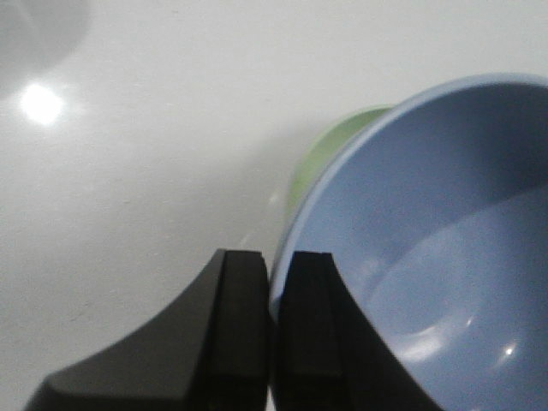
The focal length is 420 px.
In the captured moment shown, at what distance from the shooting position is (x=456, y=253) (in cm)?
16.5

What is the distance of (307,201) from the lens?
124mm

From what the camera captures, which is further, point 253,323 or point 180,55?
point 180,55

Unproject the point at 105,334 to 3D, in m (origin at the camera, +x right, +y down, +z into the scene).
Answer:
(-0.109, 0.095, 0.272)

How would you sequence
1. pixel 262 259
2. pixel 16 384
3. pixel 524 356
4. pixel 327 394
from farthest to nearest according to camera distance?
pixel 16 384 → pixel 524 356 → pixel 262 259 → pixel 327 394

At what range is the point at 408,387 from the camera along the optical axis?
0.227 ft

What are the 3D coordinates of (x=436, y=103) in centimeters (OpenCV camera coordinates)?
(4.9, -2.5, 12.9)

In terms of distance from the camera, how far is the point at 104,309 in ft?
0.901

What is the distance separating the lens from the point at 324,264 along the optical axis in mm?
110

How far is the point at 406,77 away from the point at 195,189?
186mm

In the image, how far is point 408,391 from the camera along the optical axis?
0.224ft

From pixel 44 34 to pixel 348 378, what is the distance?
32.5 cm

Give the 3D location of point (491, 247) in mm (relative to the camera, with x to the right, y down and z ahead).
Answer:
(84, 24, 164)

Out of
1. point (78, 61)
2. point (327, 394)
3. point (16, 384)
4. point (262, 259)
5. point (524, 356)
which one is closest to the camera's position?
point (327, 394)

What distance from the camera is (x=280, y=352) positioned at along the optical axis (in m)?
0.083

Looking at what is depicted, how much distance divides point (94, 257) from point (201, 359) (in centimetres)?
23.5

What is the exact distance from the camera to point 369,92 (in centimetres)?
32.7

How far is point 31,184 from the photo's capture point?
0.925 ft

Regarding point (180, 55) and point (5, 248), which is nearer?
point (5, 248)

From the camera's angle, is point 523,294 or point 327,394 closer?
point 327,394

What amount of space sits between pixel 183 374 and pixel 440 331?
0.130 metres

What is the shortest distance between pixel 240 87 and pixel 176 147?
66mm

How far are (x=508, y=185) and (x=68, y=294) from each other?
0.846 ft
